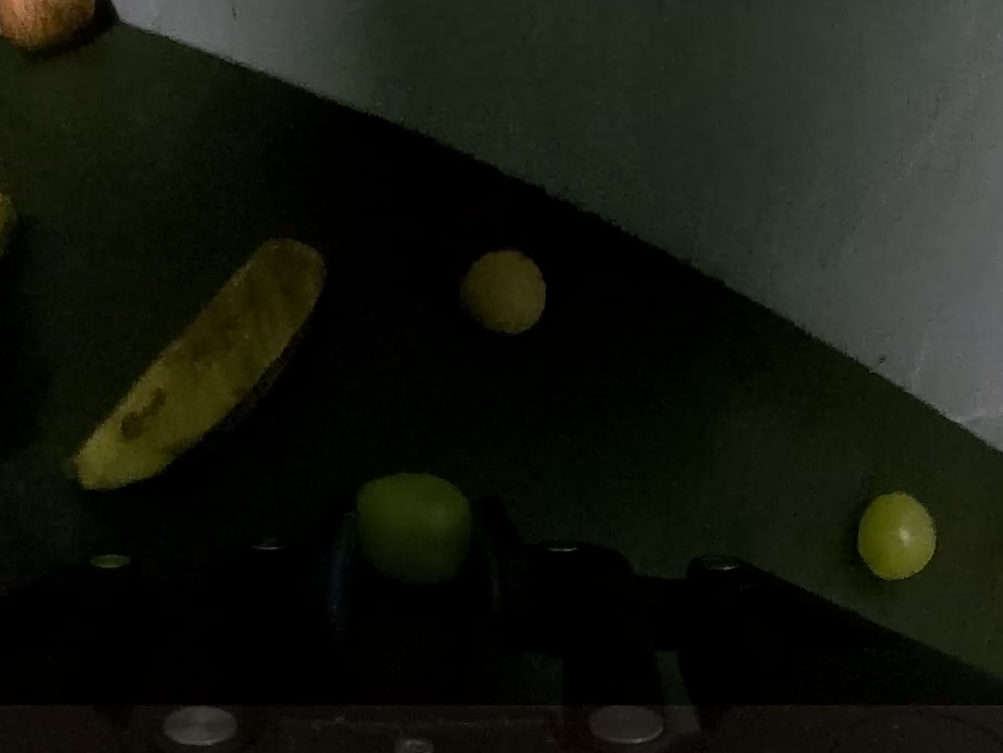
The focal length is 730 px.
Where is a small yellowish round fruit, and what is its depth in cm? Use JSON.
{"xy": [504, 291], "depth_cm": 21.9}
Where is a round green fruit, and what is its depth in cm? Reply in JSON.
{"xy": [414, 528], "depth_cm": 13.9}
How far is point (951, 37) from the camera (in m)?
0.149
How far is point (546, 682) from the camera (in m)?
0.165
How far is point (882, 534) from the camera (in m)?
0.170
